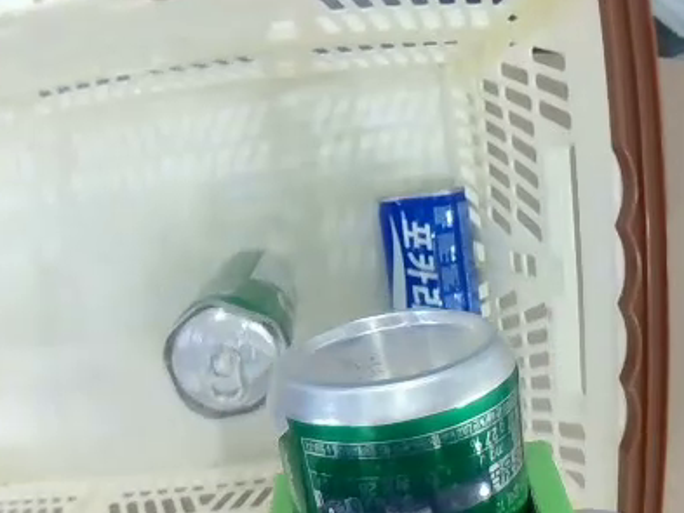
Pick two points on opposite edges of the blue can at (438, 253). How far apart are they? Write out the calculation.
Real size ≈ 4.8 cm
Edges: (387, 260), (473, 250)
Apparent size = √((473 − 387)² + (260 − 250)²) = 87 px
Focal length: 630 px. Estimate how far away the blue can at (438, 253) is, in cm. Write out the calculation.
Depth = focal length × real size ÷ apparent size = 630 × 4.8 ÷ 87 = 34.8 cm
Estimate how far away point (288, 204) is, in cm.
37.3
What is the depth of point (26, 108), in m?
0.32
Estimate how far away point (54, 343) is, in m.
0.36
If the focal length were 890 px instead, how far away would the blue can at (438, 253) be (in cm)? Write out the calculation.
Depth = focal length × real size ÷ apparent size = 890 × 4.8 ÷ 87 = 49.1 cm
